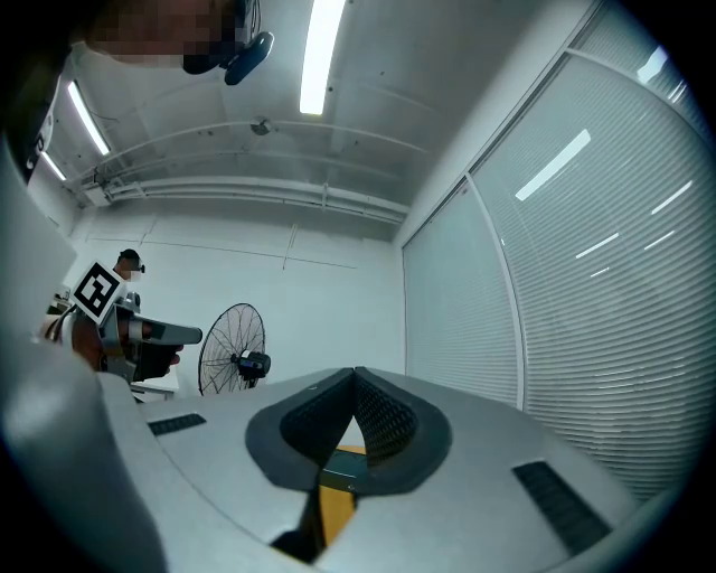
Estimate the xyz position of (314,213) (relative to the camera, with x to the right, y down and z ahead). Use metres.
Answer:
(-0.630, -1.056, 2.391)

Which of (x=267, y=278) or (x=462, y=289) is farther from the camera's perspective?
(x=267, y=278)

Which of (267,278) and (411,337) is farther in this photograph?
(267,278)

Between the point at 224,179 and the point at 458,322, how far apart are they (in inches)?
108.90

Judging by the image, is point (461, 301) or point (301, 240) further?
point (301, 240)

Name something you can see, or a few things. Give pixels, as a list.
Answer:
- fan (232, 363)

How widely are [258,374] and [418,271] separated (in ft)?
5.28

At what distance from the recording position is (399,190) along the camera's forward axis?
2.31 m

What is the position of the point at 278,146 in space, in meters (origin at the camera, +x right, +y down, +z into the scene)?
(-1.118, -1.949, 1.872)

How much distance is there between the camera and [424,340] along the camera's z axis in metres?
1.35

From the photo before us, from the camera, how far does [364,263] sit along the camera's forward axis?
85.52 inches

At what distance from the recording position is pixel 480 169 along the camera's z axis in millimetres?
902

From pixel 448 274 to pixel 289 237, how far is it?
1932mm

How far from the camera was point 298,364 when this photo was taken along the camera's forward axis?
154.1cm

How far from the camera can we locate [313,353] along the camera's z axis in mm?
1611

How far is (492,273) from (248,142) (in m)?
3.25

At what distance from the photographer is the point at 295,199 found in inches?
72.63

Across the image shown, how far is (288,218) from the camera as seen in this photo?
225.4 cm
